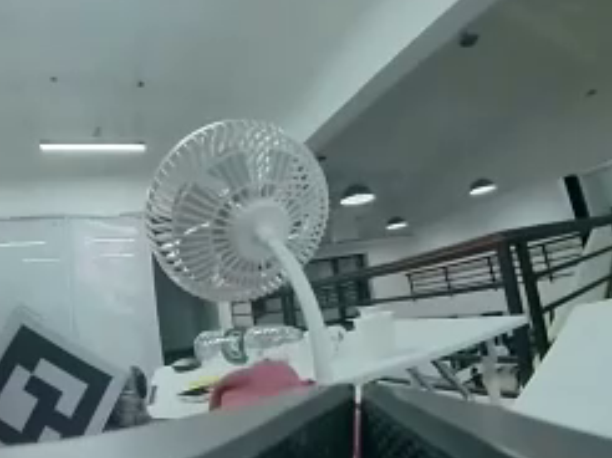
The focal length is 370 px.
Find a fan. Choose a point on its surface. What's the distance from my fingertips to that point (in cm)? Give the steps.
Where the fingertips would meet: at (333, 369), depth ≈ 10.7 cm
Fan: at (240, 202), depth ≈ 26.4 cm
Ahead = object depth − fingertip depth = 26.4 − 10.7 = 15.7 cm
Right of the fingertips ≈ -7.8 cm
Down from the fingertips ≈ -4.6 cm
Total distance = √(ahead² + right² + down²) = √(15.7² + (-7.8)² + (-4.6)²) = 18.1 cm
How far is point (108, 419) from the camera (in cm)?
14.0
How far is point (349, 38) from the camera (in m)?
2.504
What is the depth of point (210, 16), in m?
3.280
